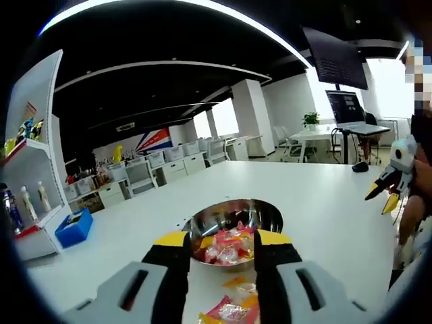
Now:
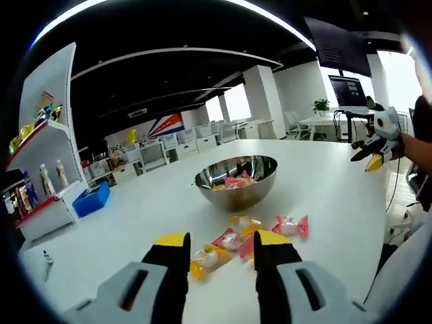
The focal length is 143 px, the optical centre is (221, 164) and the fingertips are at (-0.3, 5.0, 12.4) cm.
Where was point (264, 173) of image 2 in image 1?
[264, 224]
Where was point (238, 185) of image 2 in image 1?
[235, 247]
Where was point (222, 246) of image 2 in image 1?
[219, 317]
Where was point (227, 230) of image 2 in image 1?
[223, 299]
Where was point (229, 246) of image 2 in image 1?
[227, 319]
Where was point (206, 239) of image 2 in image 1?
[200, 307]
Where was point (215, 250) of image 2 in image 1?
[211, 320]
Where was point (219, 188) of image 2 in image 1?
[210, 243]
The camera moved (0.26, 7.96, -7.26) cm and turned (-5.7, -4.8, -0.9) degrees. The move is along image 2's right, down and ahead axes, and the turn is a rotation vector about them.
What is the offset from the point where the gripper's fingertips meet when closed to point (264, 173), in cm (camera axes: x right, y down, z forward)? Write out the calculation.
Match in image 1: (264, 224)
Lens distortion: too large to triangulate
Depth by eye ~ 35.1 cm
Right of the camera ~ 11.1 cm
Down from the camera ~ 2.2 cm
Offset = (right, down, depth) - fingertips = (11.1, 2.2, 35.1) - (-0.3, 5.0, 12.4) = (11.4, -2.8, 22.7) cm
Would the fingertips close on that exact spot? no
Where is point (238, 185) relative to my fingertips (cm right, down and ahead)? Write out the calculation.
Match in image 1: (235, 247)
Lens distortion: too large to triangulate
Depth by eye ~ 30.7 cm
Right of the camera ~ 3.8 cm
Down from the camera ~ 4.6 cm
Offset = (right, down, depth) - fingertips = (3.8, 4.6, 30.7) - (-0.3, 5.0, 12.4) = (4.1, -0.4, 18.3) cm
Would the fingertips close on that exact spot? no
